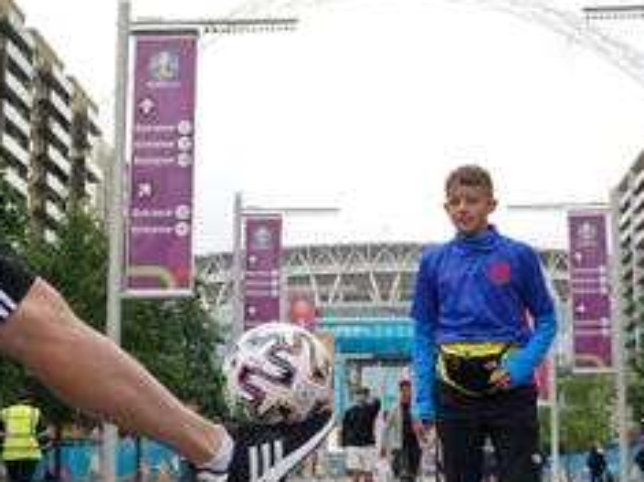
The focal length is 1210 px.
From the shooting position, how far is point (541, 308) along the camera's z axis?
18.6ft

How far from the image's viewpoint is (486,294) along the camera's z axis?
217 inches

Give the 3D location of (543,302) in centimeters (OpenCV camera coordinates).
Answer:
(101, 29, 567)

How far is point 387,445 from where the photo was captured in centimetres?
2515

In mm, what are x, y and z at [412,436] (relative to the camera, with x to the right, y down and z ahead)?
(1488, 3294, 20414)

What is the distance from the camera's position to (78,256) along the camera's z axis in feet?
125

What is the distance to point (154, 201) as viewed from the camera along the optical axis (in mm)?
22864

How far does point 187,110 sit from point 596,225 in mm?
18130

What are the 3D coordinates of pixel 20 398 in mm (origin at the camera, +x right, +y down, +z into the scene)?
(-8149, 4261, 31883)

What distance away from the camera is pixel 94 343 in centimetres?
270

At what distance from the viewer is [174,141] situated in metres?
22.9

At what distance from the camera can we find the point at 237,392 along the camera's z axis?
4012 mm

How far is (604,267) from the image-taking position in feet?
122

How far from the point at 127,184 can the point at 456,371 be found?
18835 millimetres
